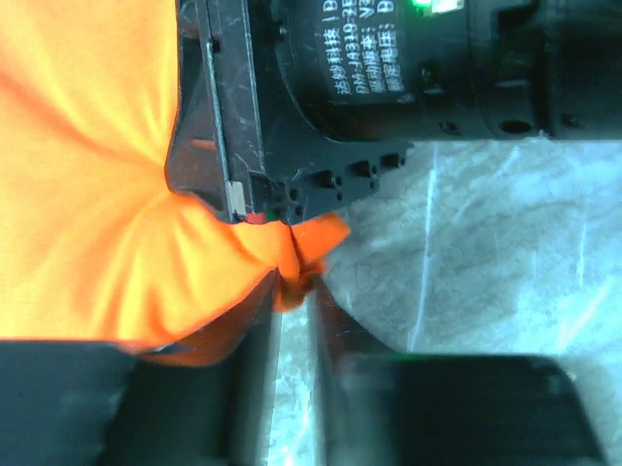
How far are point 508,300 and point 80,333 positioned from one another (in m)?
0.220

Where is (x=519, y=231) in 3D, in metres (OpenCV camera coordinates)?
(0.103, -0.002, 0.186)

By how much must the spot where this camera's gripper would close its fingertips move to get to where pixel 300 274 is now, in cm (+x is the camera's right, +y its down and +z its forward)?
(0.2, -0.1, 1.7)

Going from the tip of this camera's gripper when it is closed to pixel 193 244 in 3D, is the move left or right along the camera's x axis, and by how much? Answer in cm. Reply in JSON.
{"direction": "left", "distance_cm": 4.9}

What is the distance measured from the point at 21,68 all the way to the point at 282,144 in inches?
5.90

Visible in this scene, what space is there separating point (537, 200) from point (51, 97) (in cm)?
23.3

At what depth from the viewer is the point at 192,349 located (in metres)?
0.075

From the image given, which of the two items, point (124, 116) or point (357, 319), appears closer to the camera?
point (357, 319)

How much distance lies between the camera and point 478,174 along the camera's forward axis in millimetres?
183

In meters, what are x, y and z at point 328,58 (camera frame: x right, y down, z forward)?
(0.004, -0.040, 0.085)

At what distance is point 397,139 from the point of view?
0.097 m

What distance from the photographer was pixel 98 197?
18.4 centimetres

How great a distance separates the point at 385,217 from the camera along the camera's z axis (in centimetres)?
19.0

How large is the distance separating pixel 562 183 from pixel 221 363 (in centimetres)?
18.0

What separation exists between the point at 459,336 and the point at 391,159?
0.350 feet

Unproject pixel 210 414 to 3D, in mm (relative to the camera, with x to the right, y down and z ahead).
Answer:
(-19, 35, 73)

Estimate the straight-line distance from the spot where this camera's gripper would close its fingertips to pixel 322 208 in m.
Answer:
0.040

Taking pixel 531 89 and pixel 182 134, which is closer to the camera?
pixel 531 89

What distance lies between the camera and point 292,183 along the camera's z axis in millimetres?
106

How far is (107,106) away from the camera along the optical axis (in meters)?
0.169

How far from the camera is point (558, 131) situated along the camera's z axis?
2.76 inches

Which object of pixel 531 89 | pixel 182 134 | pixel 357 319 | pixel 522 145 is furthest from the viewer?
pixel 522 145

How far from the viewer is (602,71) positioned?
5.6 centimetres

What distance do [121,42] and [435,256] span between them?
0.177m

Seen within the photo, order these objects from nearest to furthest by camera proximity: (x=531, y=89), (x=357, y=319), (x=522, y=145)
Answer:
(x=531, y=89) → (x=357, y=319) → (x=522, y=145)

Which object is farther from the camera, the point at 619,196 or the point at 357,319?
the point at 619,196

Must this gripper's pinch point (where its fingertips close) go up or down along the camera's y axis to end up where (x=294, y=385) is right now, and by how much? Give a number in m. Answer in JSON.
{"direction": "down", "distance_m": 0.064}
